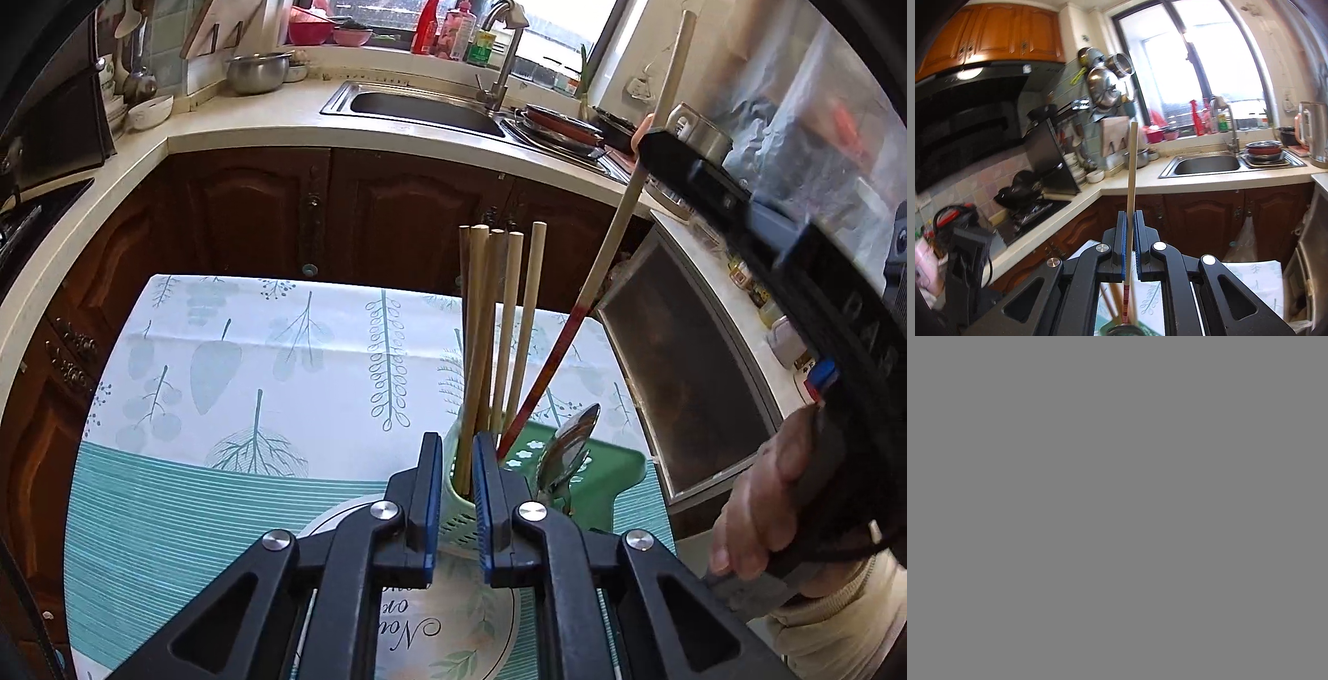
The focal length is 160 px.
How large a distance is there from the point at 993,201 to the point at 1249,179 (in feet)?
4.671

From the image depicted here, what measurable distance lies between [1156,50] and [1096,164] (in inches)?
47.07

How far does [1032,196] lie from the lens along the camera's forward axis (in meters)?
0.728

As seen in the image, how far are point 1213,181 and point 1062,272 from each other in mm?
641

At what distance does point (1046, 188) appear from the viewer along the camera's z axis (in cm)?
102.4

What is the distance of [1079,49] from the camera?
2.838ft

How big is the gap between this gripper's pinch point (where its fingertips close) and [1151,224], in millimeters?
711

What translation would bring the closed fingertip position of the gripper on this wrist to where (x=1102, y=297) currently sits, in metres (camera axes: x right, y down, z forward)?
(-0.065, 0.278, 0.204)

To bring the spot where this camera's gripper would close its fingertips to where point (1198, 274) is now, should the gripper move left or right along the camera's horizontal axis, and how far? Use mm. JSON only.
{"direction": "right", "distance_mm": 34}

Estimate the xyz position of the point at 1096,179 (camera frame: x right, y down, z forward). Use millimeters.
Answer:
(-200, 9, 1026)

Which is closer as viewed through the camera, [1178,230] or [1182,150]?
[1178,230]

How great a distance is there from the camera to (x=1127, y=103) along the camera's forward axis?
3.669ft

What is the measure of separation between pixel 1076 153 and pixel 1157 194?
659 mm

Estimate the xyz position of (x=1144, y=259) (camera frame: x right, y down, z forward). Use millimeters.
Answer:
(9, 42, 75)

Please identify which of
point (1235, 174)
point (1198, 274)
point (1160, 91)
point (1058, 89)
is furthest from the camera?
point (1160, 91)

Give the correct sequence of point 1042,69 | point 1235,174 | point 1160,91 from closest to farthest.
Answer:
point 1235,174 → point 1042,69 → point 1160,91

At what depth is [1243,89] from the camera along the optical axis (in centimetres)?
85.6

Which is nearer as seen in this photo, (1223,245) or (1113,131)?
(1223,245)

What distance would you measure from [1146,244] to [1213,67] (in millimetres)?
1440

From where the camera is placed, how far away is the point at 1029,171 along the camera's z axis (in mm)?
1041

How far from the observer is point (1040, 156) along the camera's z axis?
92.2cm

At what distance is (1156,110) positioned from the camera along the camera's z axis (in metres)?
1.332

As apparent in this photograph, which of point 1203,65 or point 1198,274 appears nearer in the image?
point 1198,274

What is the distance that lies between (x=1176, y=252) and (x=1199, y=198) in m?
0.631

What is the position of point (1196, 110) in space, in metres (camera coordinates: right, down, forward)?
(0.514, -0.502, 1.030)

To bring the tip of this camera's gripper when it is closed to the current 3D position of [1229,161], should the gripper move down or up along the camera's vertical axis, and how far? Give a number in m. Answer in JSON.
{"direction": "up", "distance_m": 0.133}

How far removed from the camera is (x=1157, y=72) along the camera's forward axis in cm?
120.3
